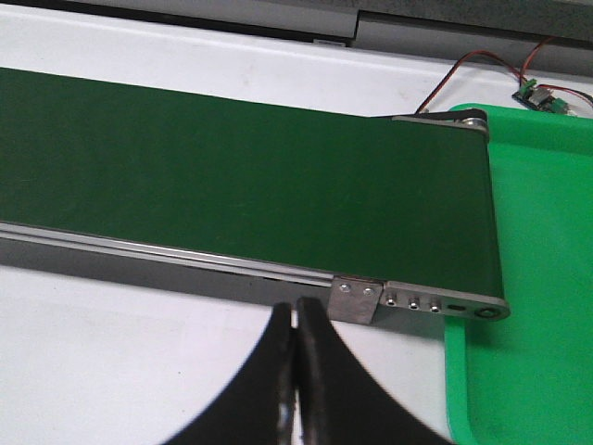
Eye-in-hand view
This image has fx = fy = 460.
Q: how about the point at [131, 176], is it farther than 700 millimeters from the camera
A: No
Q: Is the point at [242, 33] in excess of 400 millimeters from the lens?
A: Yes
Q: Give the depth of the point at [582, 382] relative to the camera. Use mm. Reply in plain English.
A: Relative to the camera, the point at [582, 382] sits at a depth of 326 millimeters.
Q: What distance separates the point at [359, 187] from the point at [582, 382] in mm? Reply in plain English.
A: Going straight from the point at [359, 187] to the point at [582, 382] covers 209 millimeters.
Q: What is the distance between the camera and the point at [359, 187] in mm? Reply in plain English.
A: The point at [359, 187] sits 337 millimeters from the camera.
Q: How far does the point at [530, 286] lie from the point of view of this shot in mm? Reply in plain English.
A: The point at [530, 286] is at a depth of 369 millimeters.
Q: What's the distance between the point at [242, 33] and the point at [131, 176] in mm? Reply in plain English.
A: distance from the point at [242, 33] to the point at [131, 176] is roughly 298 millimeters
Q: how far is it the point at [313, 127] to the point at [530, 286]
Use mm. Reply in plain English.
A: In the real scene, the point at [313, 127] and the point at [530, 286] are separated by 215 millimeters, point to point.
